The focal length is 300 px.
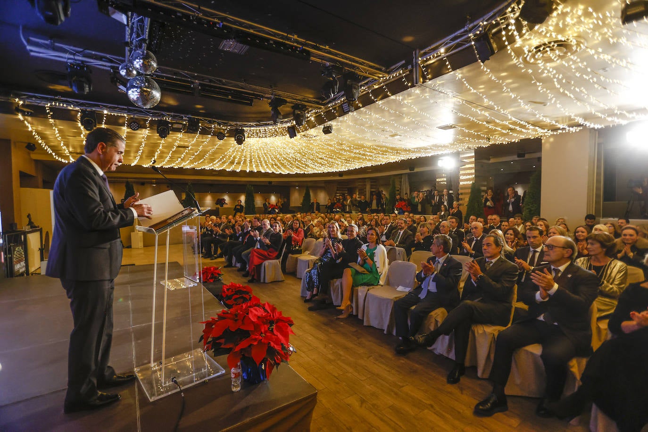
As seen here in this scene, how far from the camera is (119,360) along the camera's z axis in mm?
2316

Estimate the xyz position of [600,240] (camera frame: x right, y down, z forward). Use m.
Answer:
(2.62, 0.23, 2.80)

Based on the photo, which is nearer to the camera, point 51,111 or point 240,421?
point 240,421

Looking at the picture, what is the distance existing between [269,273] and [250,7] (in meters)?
4.50

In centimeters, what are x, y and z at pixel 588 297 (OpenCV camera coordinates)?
(197, 60, 220)

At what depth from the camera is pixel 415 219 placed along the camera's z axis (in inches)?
364

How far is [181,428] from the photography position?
4.95 feet

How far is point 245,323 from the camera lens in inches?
69.1

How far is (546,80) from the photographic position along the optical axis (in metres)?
4.42

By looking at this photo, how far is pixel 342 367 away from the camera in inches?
113

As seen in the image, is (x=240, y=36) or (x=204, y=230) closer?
(x=240, y=36)

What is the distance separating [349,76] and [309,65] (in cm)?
67

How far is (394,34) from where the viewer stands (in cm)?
365

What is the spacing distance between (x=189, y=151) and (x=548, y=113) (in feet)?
33.5

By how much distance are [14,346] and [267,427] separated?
2.52 meters

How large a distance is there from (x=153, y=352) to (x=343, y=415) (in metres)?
1.45

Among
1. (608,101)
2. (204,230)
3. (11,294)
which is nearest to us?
(11,294)

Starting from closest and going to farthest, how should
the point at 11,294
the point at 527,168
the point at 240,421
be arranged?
the point at 240,421
the point at 11,294
the point at 527,168

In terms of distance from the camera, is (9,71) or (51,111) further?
(51,111)

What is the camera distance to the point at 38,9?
7.88ft

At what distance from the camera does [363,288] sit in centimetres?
398

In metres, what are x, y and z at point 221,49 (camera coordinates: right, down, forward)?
(-1.39, -2.25, 4.00)

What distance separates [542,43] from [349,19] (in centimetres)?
225
